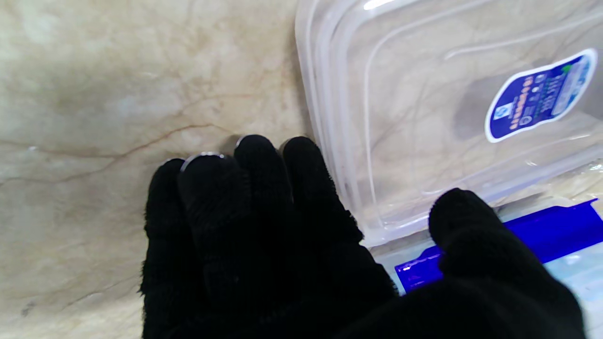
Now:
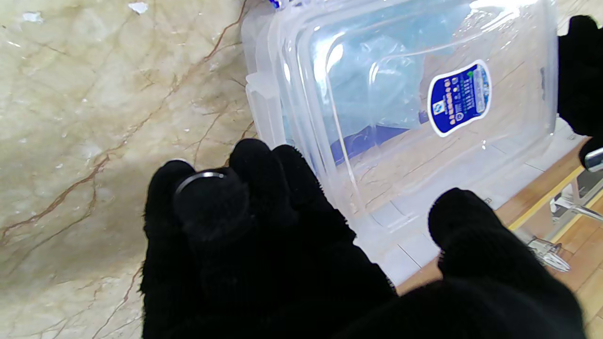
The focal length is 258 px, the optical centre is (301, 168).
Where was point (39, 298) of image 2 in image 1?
out of view
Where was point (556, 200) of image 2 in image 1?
out of view
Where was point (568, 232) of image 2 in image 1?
out of view
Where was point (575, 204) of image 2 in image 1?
out of view
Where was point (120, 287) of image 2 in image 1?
out of view
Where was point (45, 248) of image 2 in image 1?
out of view
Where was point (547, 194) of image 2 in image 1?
out of view
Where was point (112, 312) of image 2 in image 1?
out of view
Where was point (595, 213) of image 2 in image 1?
out of view
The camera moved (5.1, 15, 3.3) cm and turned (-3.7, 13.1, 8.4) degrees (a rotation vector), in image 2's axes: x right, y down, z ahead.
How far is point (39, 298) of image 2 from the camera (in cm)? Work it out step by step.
In image 1: out of view, so can't triangulate
Depth by eye: about 22.4 cm
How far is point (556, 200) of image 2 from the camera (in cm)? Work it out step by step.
In image 1: out of view, so can't triangulate
Depth by eye: about 47.1 cm
